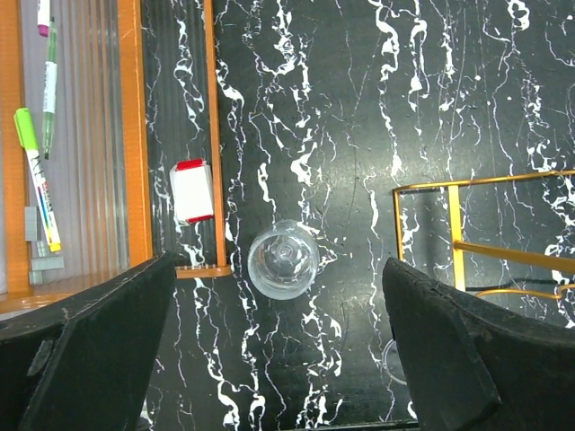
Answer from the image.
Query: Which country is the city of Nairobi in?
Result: Kenya
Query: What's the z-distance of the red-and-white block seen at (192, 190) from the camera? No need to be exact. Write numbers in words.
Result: Forty-six centimetres
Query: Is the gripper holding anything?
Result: No, its fingers are open and nothing is held between them.
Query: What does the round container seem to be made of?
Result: It seems to be made of clear glass or plastic.
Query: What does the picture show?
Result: A gripper's two dark fingers are over a black marble-patterned surface with a clear round container, a small red-and-white object, an orange-edged tray of pens and markers, and some yellowish frames.
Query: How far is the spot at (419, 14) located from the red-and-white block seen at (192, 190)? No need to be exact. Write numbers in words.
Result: Thirty-eight centimetres
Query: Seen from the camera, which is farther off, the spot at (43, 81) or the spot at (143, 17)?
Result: The spot at (143, 17)
